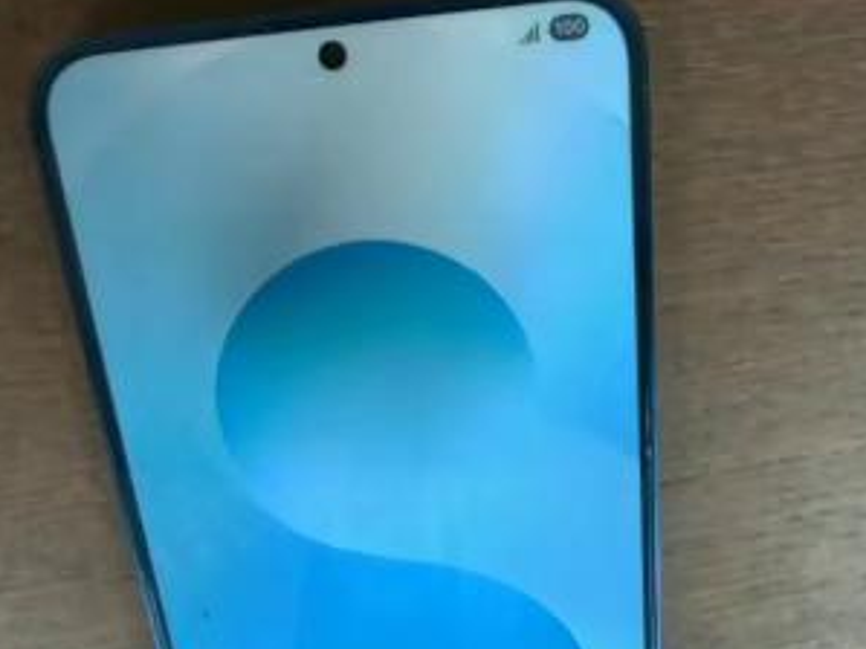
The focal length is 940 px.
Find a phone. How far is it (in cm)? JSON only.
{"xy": [351, 178], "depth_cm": 11.6}
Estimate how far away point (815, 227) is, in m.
0.133
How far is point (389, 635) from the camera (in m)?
0.138
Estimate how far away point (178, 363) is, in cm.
12.4
